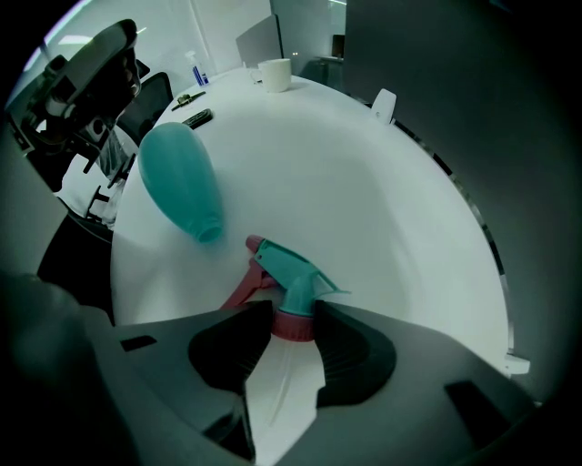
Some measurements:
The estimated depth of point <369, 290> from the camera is 4 in.
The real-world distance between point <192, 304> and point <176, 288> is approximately 1 in.
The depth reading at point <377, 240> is 4 in.
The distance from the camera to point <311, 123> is 7 in.
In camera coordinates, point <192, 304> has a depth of 4 in.
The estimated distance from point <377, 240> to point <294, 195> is 4 in.
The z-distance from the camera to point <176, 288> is 5 in.
